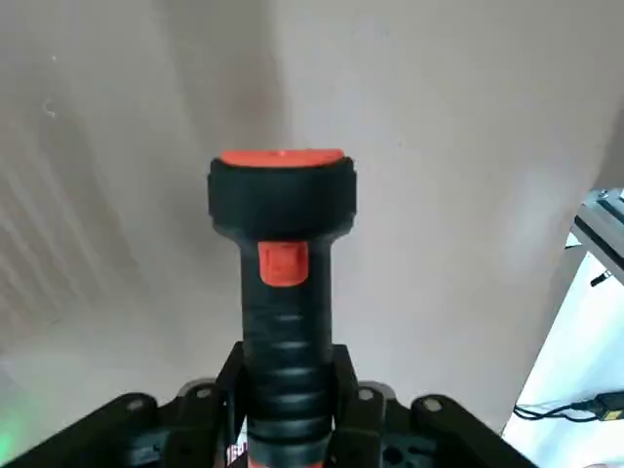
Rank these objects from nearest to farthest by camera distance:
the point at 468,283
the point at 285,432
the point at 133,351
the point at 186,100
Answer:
the point at 285,432, the point at 186,100, the point at 468,283, the point at 133,351

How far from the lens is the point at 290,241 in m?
0.110

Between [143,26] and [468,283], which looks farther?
[468,283]

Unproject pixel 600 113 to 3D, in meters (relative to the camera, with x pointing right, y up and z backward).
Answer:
(0.246, 0.108, -0.322)

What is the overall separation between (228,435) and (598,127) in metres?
0.384

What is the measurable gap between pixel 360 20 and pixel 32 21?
22.4 cm

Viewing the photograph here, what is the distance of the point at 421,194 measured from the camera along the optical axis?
359 mm

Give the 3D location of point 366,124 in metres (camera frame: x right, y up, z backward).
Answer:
(0.044, 0.096, -0.314)

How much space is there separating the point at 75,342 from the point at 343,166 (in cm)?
47.1

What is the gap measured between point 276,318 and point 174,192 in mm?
257

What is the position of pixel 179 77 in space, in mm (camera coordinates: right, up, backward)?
(-100, 122, -282)

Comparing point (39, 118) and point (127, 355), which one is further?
point (127, 355)

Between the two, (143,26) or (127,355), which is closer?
(143,26)

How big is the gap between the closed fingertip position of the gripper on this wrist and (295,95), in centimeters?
21.5

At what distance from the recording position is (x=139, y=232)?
36.4 centimetres

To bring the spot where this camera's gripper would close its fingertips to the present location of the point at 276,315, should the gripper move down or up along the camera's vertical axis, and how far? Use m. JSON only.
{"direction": "up", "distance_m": 0.027}

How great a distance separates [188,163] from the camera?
1.065 feet

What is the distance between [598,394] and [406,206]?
0.561 m

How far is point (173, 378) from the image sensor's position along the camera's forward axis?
1.645 feet

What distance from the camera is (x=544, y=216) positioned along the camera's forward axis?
0.383 meters

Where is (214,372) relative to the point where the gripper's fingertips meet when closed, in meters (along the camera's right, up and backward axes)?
(-0.123, -0.126, -0.343)

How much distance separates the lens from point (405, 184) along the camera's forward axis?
0.351 meters

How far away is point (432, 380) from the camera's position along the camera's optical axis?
0.549 meters

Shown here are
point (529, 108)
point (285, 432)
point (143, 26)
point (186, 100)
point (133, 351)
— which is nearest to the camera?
point (285, 432)

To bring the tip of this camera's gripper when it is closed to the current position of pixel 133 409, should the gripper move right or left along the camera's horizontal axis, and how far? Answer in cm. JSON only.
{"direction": "left", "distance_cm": 4.0}

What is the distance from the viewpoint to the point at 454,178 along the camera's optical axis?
351 millimetres

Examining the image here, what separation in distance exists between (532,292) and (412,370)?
19.0 cm
